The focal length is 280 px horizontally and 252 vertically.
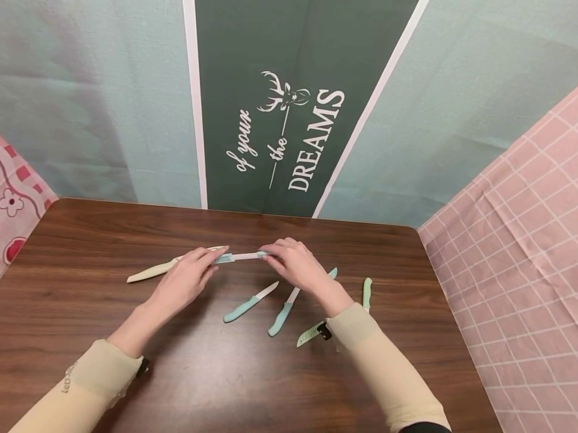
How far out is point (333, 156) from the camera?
618 millimetres

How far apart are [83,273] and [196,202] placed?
292 mm

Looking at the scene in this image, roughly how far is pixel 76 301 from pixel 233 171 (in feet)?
1.39

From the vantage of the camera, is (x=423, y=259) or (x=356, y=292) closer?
(x=356, y=292)

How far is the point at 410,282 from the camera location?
0.73 meters

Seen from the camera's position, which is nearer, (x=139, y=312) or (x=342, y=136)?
(x=139, y=312)

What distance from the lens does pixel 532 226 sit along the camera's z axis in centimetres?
54.6

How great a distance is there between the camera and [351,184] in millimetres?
701

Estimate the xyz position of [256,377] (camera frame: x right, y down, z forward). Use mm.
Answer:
(-62, 336, 522)

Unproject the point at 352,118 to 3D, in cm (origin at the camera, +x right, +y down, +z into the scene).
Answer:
(12.3, -21.0, 53.8)

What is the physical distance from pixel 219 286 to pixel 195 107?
410 mm

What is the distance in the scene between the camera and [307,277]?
46.7 centimetres

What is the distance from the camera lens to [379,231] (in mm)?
827

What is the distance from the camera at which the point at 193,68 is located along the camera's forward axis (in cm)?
43.9

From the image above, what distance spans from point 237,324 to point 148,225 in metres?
0.34

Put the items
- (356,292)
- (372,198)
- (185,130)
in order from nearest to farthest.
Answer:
1. (185,130)
2. (356,292)
3. (372,198)

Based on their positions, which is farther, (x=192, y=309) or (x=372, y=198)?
(x=372, y=198)

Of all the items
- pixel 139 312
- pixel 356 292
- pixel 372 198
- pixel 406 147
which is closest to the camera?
pixel 139 312

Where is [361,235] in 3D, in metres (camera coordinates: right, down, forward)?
(0.208, 0.062, 0.799)

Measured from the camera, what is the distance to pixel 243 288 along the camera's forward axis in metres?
0.63

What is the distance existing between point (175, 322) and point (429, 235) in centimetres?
72.4

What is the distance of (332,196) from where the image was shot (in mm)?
735

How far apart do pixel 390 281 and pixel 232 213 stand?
1.536ft
